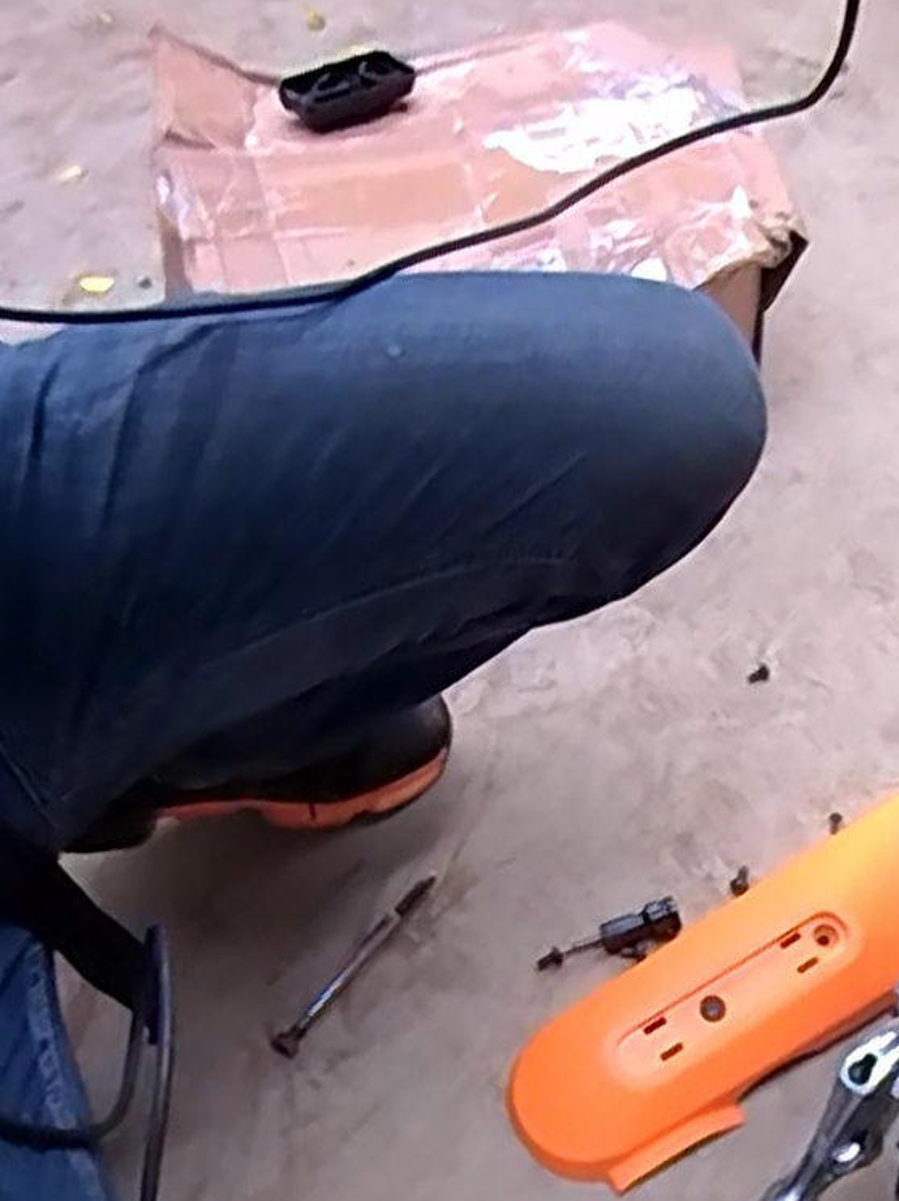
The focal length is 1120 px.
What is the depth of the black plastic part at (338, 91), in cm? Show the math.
Edges: (284, 108), (415, 70)
Real size ≈ 11.0 cm
Apparent size = √((415 - 284)² + (108 - 70)²) = 136 px
Depth = focal length × real size / apparent size = 1120 × 11.0 / 136 = 90.6 cm
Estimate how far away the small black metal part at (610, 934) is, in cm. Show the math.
Edges: (537, 970), (678, 909)
Real size ≈ 9.5 cm
Apparent size = √((678 - 537)² + (970 - 909)²) = 154 px
Depth = focal length × real size / apparent size = 1120 × 9.5 / 154 = 69.1 cm
